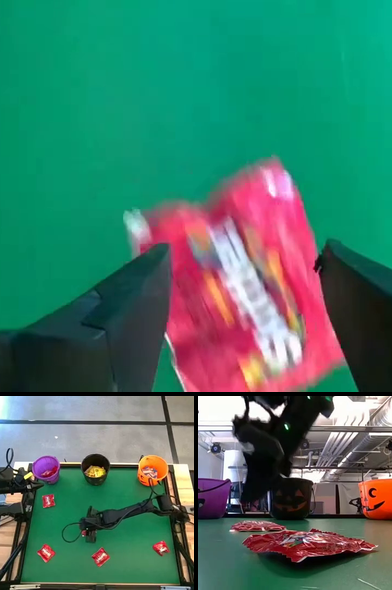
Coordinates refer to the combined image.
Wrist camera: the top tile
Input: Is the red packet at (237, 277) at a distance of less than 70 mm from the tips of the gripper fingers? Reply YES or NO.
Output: YES.
